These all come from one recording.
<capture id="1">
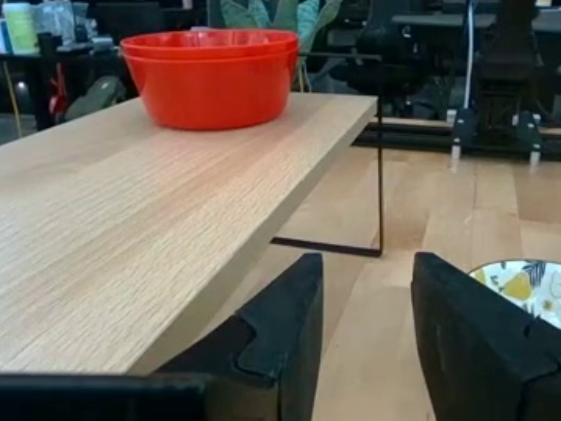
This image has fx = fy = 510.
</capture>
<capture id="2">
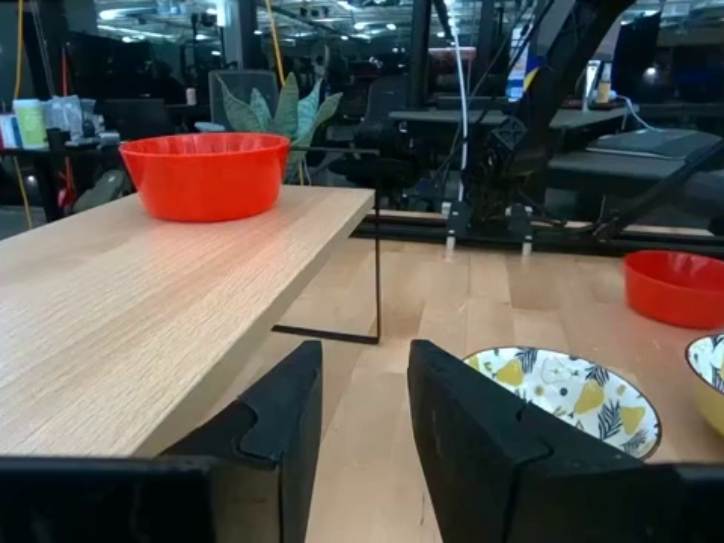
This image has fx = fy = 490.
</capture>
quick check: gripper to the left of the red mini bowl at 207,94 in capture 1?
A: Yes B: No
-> B
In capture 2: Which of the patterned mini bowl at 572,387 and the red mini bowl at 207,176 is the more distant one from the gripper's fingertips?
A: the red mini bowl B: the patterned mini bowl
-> B
